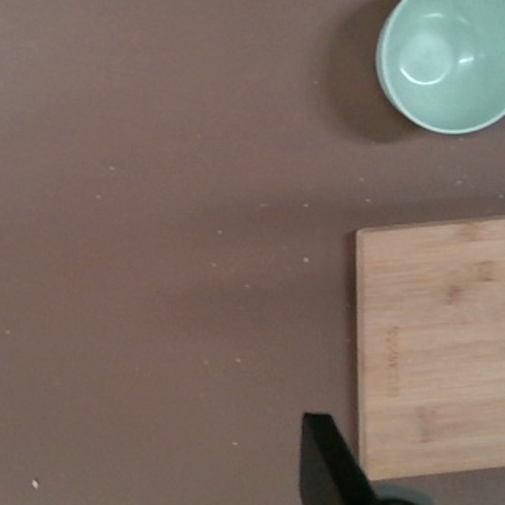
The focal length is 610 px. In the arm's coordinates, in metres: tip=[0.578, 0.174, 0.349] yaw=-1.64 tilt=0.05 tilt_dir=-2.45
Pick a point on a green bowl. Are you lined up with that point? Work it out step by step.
Green bowl: at (457, 49)
Spot straight below the gripper: (137, 214)
Offset right in the image ≈ 0.261 m
Offset up in the image ≈ 0.135 m
Image right, in the arm's axes = (cos(yaw), sin(yaw)) = (cos(-1.64), sin(-1.64)) = (-0.069, -0.998)
Image up, in the arm's axes = (-sin(yaw), cos(yaw)) = (0.998, -0.069)
Move = offset right × image right + offset up × image up = 0.261 × (-0.069, -0.998) + 0.135 × (0.998, -0.069) = (0.117, -0.270) m
Target = tip + move = (0.578, 0.174) + (0.117, -0.270) = (0.695, -0.096) m
Distance to move = √(0.117² + (-0.270)²) = 0.294 m
Lined up (within 0.02 m)? 0.294 ≥ 0.02, so no
